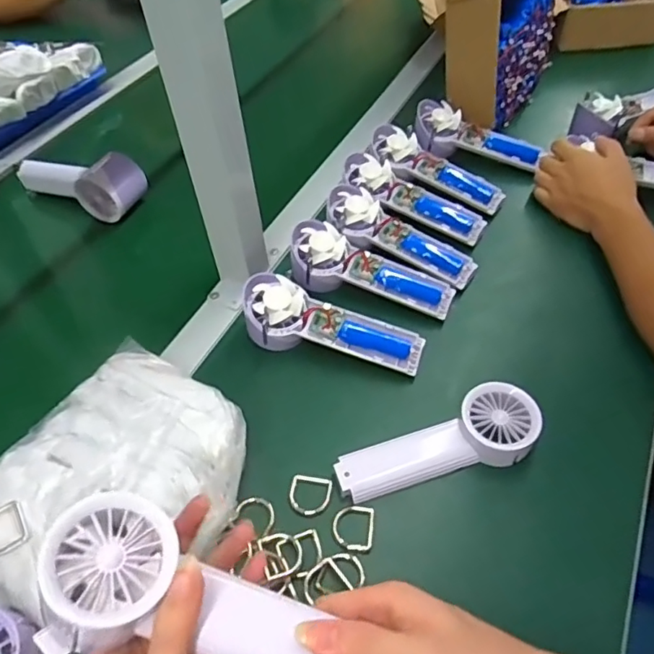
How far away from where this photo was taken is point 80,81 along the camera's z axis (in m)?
0.863

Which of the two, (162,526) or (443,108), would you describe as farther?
(443,108)

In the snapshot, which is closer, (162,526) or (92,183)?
(162,526)

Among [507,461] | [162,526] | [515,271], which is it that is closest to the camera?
[162,526]

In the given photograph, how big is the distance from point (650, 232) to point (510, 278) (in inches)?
5.51

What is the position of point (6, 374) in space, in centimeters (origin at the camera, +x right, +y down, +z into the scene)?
(-41.4, 6.1, 70.6)

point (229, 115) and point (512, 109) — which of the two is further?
point (512, 109)

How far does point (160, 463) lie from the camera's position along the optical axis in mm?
418

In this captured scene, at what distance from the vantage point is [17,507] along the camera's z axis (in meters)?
0.396

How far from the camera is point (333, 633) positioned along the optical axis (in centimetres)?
28.1

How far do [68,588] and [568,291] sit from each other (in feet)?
1.703

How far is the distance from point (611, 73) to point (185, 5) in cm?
93.3

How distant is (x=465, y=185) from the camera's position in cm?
65.5

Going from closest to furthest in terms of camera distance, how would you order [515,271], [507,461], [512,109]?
[507,461], [515,271], [512,109]

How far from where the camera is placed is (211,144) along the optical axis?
1.492 ft

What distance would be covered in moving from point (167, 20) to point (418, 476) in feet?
1.269

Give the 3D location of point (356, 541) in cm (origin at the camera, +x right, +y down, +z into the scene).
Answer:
(2.3, 16.2, 41.3)

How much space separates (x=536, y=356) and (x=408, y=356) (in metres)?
0.157

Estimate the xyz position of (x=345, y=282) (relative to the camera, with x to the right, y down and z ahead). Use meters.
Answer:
(0.019, -0.046, 0.570)

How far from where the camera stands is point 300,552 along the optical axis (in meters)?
0.406

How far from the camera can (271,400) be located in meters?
0.498

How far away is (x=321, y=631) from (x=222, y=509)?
0.143 meters

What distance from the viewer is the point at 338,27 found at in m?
1.559
